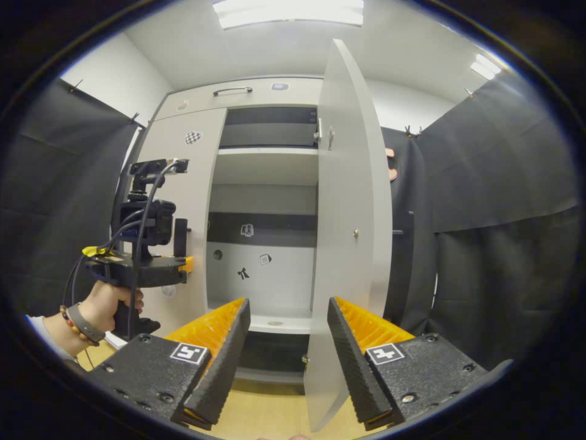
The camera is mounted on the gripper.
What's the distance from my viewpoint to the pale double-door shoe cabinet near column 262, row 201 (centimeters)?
71.5 cm
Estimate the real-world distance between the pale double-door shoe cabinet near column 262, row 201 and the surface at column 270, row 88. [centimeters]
45.0 cm
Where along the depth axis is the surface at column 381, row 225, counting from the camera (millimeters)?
128 mm
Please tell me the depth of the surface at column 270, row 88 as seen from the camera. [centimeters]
42.6 cm
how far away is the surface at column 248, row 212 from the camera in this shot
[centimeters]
71.3 cm
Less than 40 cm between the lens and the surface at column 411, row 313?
no
